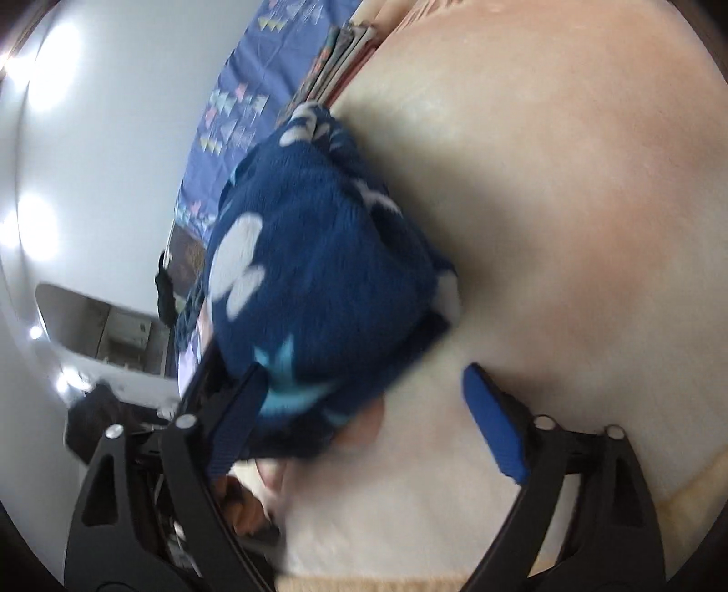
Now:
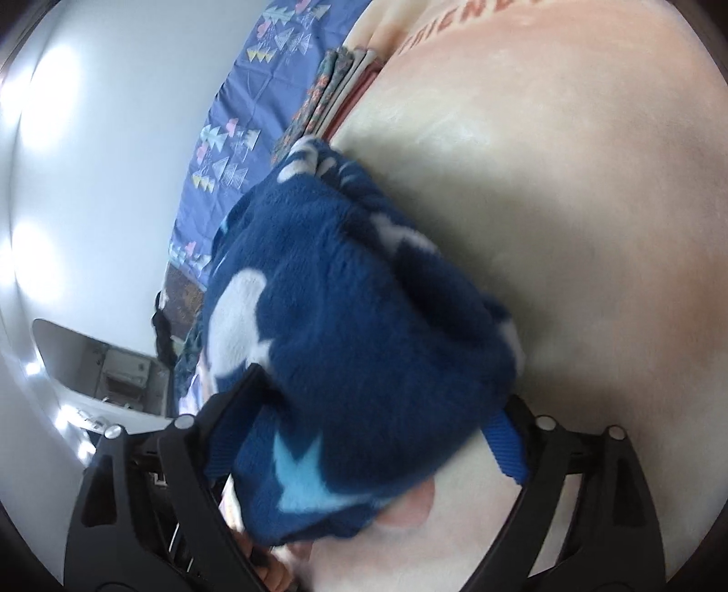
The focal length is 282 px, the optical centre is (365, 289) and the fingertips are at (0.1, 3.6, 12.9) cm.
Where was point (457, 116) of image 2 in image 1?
[427, 91]
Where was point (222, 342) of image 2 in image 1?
[221, 281]
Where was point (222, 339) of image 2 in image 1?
[221, 278]
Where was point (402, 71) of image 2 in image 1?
[394, 48]
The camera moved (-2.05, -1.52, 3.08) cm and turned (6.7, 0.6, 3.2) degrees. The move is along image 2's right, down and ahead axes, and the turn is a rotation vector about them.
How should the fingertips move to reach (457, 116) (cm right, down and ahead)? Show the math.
In image 1: (427, 91)
Lens distortion: too large to triangulate
Estimated depth ≈ 13.7 cm
Right of the camera ≈ 5.4 cm
Down from the camera ≈ -10.2 cm
Offset = (right, down, depth) - fingertips = (5.4, -10.2, 13.7) - (0.1, 3.6, 12.9) = (5.3, -13.8, 0.8) cm
Between the fingers? no
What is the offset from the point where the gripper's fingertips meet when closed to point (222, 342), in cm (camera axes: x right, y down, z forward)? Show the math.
In image 1: (221, 281)
Lens distortion: too large to triangulate
Estimated depth ≈ 13.0 cm
Right of the camera ≈ -7.3 cm
Down from the camera ≈ 2.8 cm
Offset = (right, down, depth) - fingertips = (-7.3, 2.8, 13.0) - (0.1, 3.6, 12.9) = (-7.4, -0.8, 0.1) cm
Between the fingers? no
